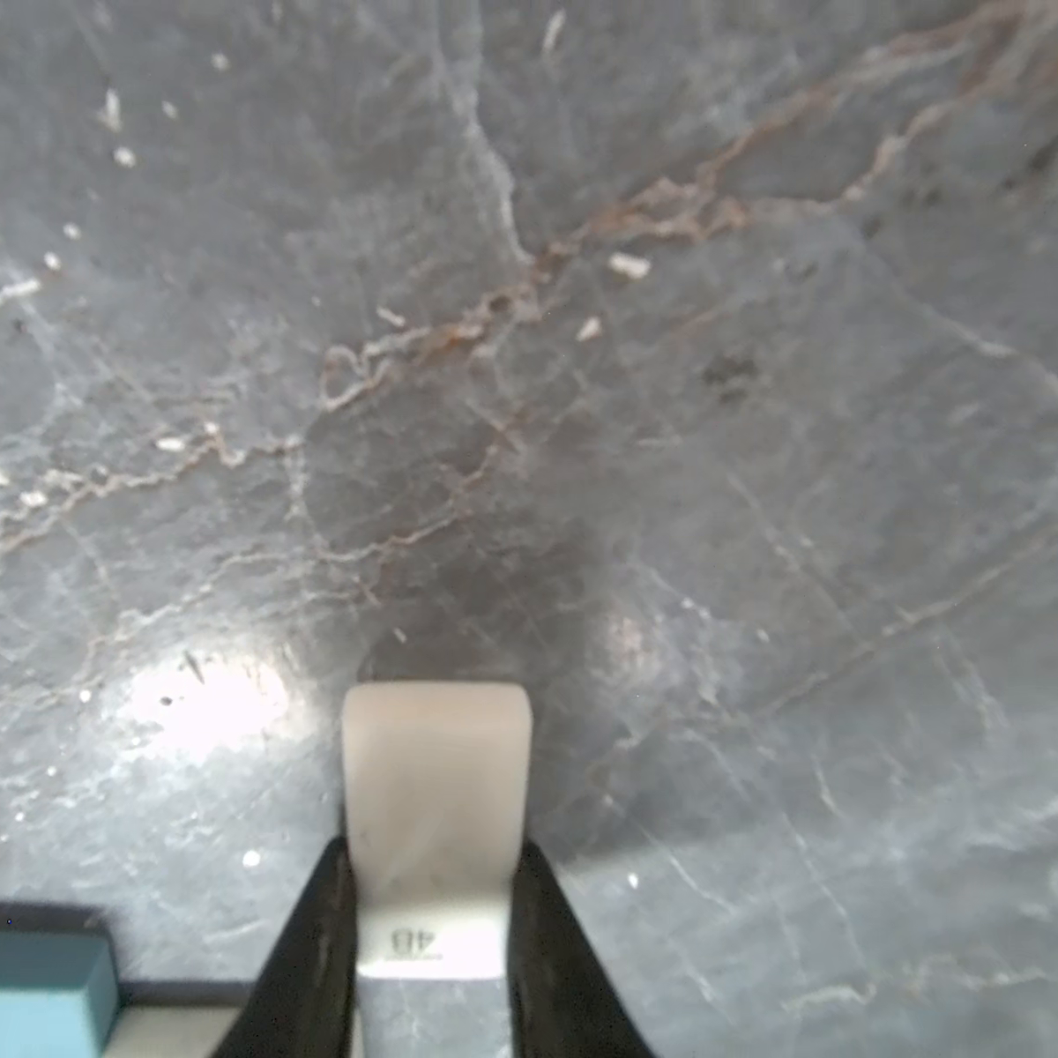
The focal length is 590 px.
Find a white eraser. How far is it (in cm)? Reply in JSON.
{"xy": [433, 740], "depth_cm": 8.6}
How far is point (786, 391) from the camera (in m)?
0.07
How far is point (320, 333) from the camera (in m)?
0.07
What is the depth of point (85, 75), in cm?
6.1
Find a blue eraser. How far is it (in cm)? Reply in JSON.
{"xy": [27, 989], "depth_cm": 9.7}
